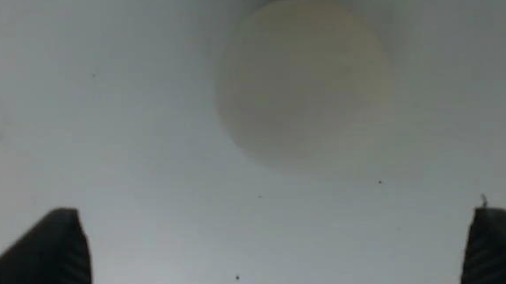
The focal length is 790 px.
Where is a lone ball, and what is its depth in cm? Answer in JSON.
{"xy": [304, 80], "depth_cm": 21.2}
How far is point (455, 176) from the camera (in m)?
0.21
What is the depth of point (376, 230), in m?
0.21
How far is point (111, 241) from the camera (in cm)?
21.1
